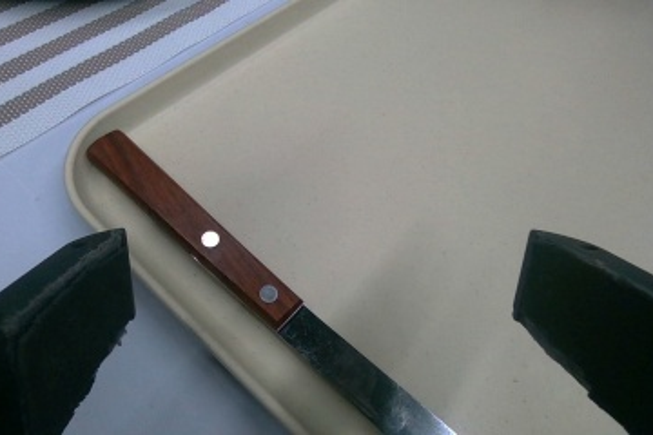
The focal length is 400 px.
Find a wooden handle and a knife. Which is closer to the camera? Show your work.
Wooden handle: at (116, 154), depth ≈ 14.8 cm
Knife: at (361, 383), depth ≈ 12.2 cm
Compare the depths: 12.2 < 14.8
Closer to the camera: knife
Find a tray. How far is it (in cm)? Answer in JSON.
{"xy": [390, 131], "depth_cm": 18.2}
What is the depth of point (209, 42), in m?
0.202
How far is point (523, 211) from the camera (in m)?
0.167
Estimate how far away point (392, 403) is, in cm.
12.1
